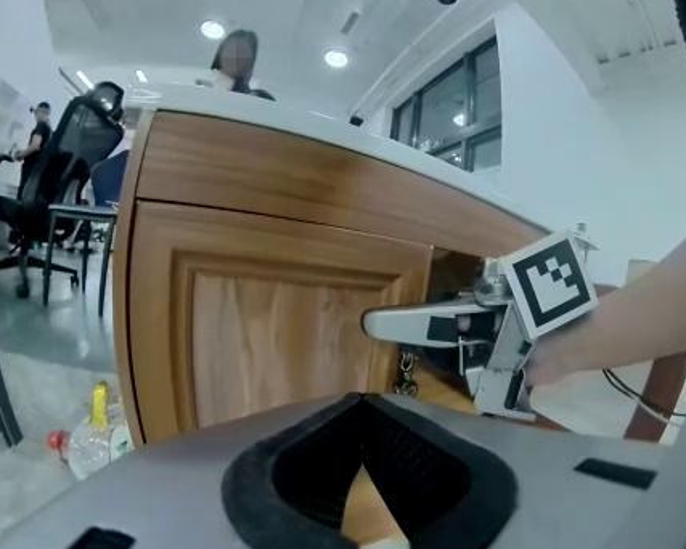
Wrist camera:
the wooden cabinet at <280, 196> camera distance: 0.19 m
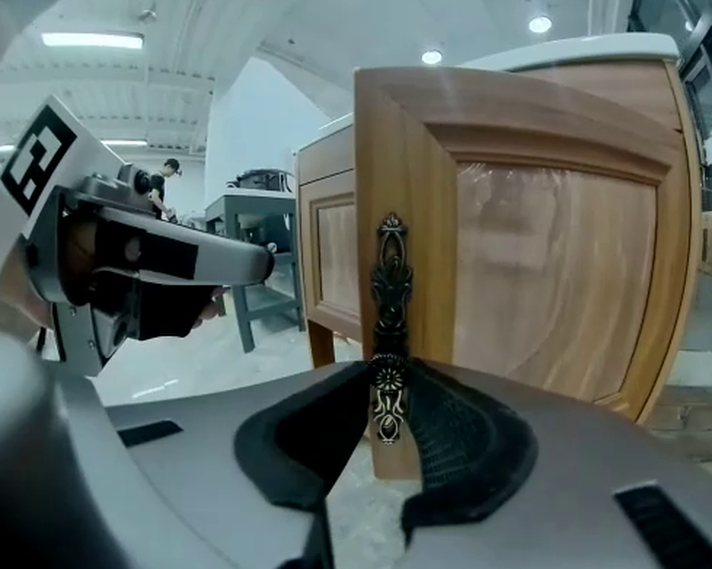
the point at <281, 207> camera distance: 1.05 m
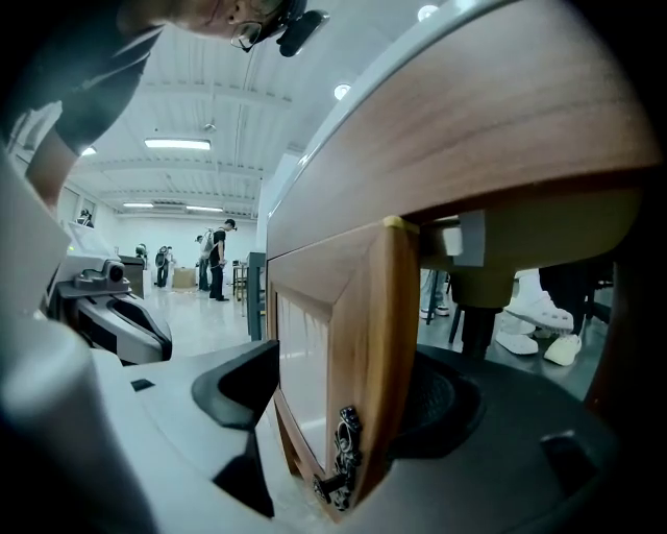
the point at <238, 160> camera distance: 2.60 m
